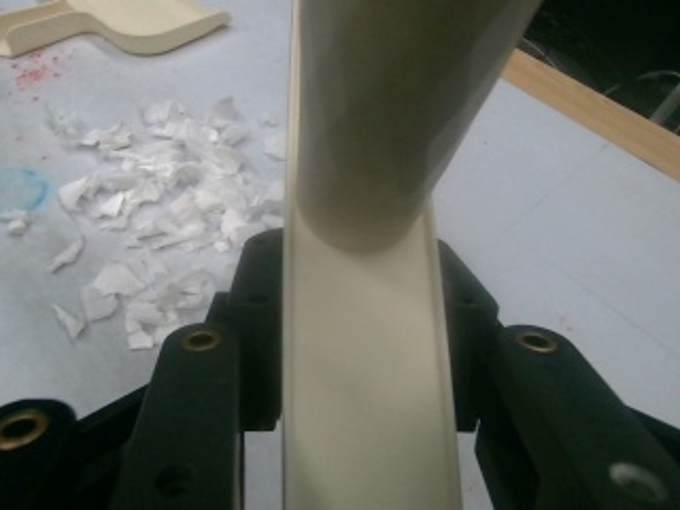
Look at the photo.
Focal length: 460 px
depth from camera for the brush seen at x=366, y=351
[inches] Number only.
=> 3
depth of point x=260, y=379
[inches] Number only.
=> 3
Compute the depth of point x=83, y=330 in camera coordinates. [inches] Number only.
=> 9
